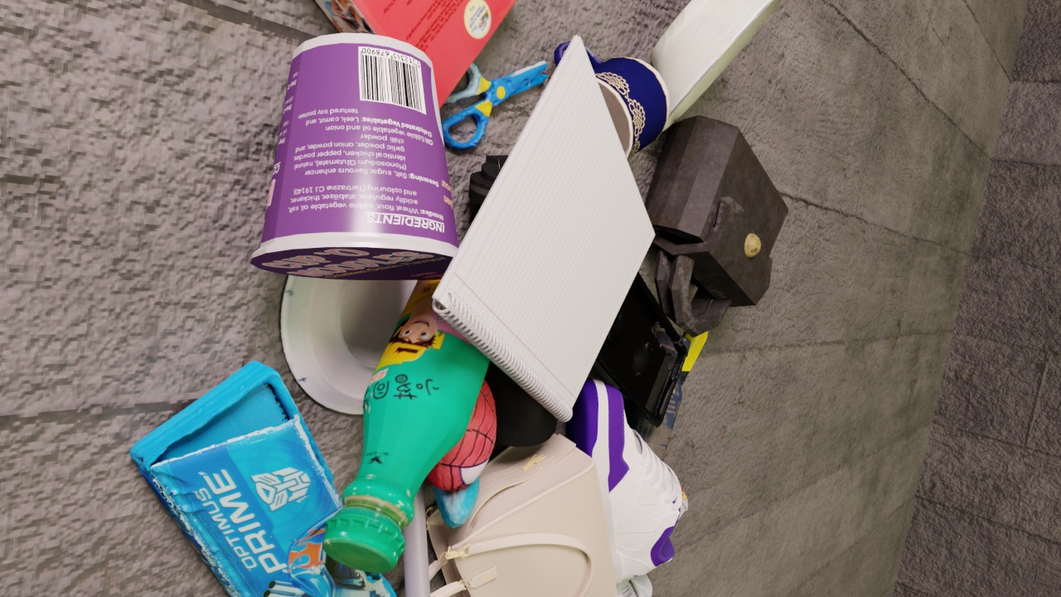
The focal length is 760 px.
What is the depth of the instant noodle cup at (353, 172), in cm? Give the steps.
Edges: (353, 33), (353, 279)
Physical span across the line of sight ≈ 14.6 cm
Apparent span = 279 − 33 = 246 px
Depth = focal length × physical span / apparent span = 760 × 14.6 / 246 = 45.1 cm
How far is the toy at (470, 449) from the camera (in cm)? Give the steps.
Edges: (487, 382), (442, 518)
Physical span across the line of sight ≈ 10.7 cm
Apparent span = √((487 − 442)² + (518 − 382)²) = 143 px
Depth = focal length × physical span / apparent span = 760 × 10.7 / 143 = 56.9 cm
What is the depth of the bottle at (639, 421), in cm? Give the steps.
Edges: (685, 334), (651, 448)
Physical span across the line of sight ≈ 13.1 cm
Apparent span = √((685 − 651)² + (448 − 334)²) = 119 px
Depth = focal length × physical span / apparent span = 760 × 13.1 / 119 = 83.7 cm
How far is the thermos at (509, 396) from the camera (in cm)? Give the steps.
Edges: (496, 154), (527, 446)
Physical span across the line of sight ≈ 23.3 cm
Apparent span = √((527 − 496)² + (446 − 154)²) = 294 px
Depth = focal length × physical span / apparent span = 760 × 23.3 / 294 = 60.2 cm
